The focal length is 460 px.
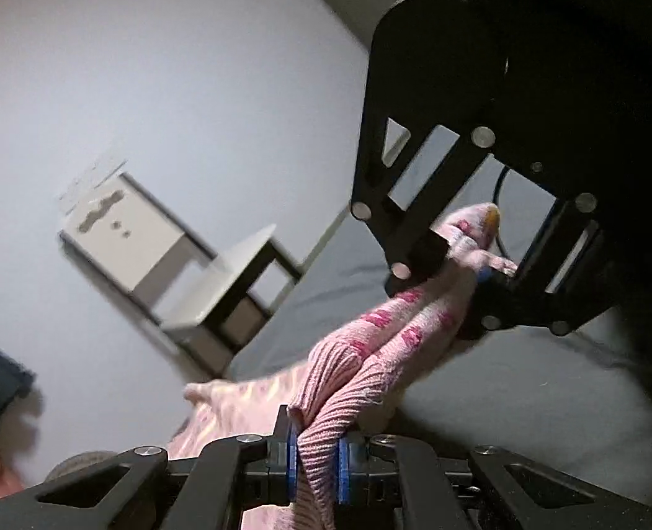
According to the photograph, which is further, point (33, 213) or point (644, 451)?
point (33, 213)

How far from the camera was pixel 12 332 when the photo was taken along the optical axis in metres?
1.283

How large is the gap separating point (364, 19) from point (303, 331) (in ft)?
7.825

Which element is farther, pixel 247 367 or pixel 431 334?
pixel 247 367

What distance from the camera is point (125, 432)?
1.490 m

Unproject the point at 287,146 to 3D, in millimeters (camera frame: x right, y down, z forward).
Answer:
(-178, -559, 2129)

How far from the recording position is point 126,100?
5.463 ft

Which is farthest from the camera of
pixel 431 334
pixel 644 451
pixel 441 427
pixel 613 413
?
pixel 441 427

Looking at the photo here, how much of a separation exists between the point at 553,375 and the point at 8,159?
1.731 m

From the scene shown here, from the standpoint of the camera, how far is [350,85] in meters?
2.466

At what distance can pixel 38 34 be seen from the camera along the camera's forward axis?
1447 mm

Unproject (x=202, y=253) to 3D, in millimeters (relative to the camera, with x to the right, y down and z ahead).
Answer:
(-468, -47, 1723)

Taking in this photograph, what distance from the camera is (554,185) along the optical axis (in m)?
0.127

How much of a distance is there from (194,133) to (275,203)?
475 mm

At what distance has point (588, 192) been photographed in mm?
122

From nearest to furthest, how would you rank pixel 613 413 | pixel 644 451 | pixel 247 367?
1. pixel 644 451
2. pixel 613 413
3. pixel 247 367

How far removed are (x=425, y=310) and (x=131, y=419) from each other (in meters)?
1.621

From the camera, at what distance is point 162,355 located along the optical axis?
1.627 meters

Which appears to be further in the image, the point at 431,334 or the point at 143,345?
the point at 143,345

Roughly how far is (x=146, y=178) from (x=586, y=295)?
69.28 inches

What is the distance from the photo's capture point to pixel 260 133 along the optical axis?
6.698 ft

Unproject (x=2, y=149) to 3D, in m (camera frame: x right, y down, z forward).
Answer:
(-1.153, -0.444, 1.340)

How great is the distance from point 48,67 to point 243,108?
0.890 m
